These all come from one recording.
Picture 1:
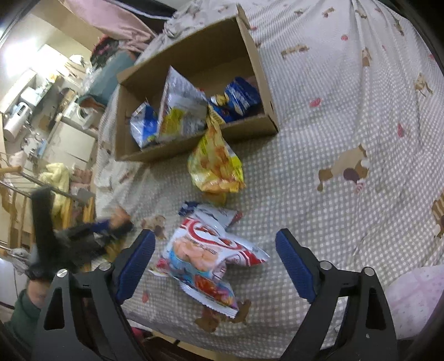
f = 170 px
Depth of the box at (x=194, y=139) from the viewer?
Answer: Approximately 21.4 cm.
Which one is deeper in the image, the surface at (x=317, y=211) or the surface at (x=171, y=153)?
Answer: The surface at (x=171, y=153).
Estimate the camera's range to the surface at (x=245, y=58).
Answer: Approximately 25.6 cm.
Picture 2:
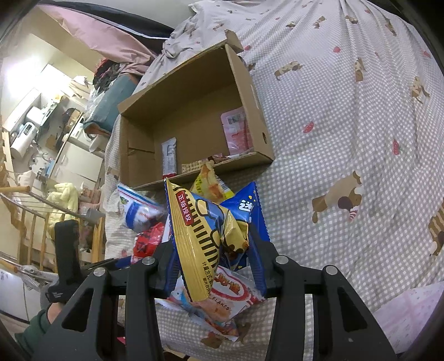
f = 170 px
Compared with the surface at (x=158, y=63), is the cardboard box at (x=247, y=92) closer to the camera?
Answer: Yes.
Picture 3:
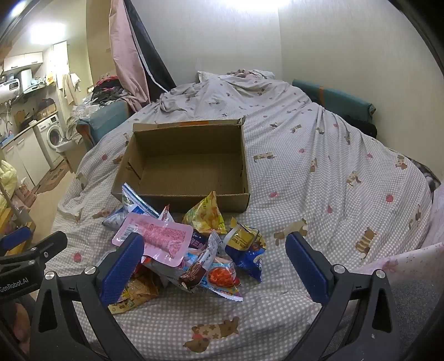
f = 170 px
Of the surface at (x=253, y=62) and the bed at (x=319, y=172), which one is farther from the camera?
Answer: The surface at (x=253, y=62).
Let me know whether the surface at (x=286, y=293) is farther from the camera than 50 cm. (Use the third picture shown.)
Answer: No.
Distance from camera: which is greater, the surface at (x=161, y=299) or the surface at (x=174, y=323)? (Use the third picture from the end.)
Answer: The surface at (x=161, y=299).
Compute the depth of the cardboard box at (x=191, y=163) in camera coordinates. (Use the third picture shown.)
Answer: Approximately 45.6 cm.
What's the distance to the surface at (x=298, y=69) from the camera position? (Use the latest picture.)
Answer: Approximately 123.9 cm.
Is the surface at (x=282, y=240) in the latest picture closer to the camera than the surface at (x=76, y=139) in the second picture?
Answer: Yes.
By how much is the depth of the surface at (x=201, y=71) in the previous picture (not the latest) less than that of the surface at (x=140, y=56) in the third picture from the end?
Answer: 41.3 cm.
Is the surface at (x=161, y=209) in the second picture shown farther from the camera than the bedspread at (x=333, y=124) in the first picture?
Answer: Yes.
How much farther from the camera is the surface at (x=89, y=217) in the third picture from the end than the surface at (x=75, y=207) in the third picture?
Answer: 82.5 cm.
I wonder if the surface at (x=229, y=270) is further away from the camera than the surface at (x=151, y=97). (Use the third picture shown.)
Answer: No.
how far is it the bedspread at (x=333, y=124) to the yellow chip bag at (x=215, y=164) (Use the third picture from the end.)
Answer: Approximately 16.9 cm.
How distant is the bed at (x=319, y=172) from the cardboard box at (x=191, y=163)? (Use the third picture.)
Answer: Approximately 34.7 cm.
